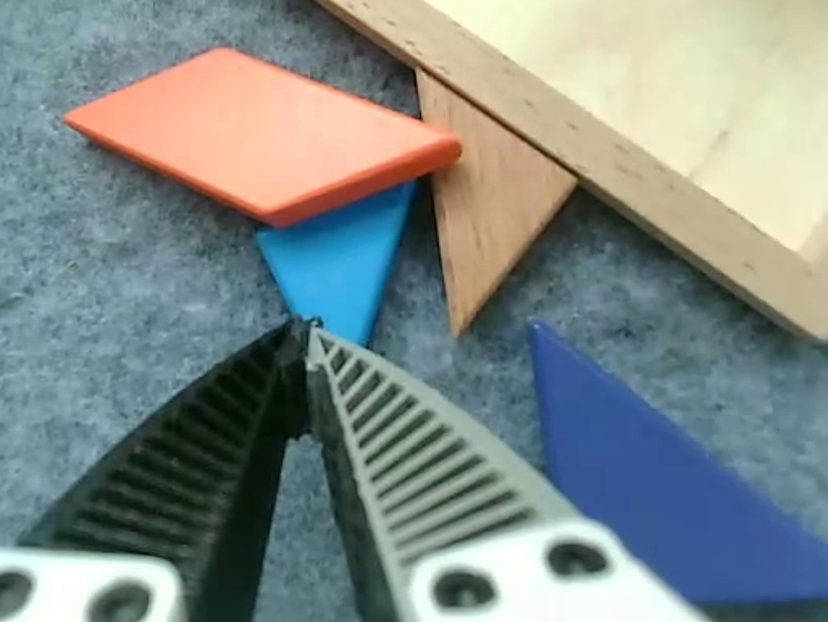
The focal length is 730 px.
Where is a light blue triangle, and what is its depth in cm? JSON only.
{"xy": [339, 259], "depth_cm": 12.5}
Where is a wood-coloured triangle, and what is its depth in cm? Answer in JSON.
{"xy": [494, 196], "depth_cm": 12.0}
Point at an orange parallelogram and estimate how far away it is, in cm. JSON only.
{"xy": [260, 134], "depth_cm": 12.2}
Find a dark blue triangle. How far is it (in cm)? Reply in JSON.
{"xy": [654, 487], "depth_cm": 11.3}
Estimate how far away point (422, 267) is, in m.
0.131
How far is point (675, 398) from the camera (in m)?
0.123
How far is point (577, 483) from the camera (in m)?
0.116
